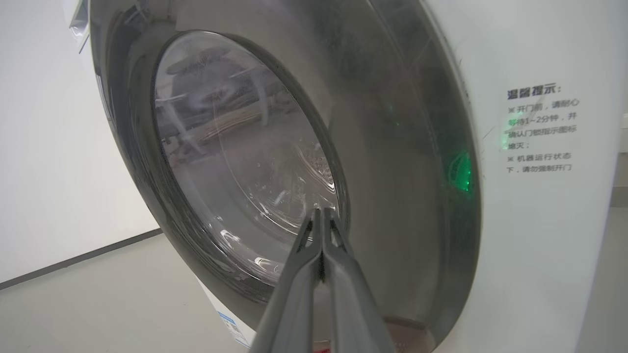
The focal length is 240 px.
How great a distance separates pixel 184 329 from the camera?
0.765 meters
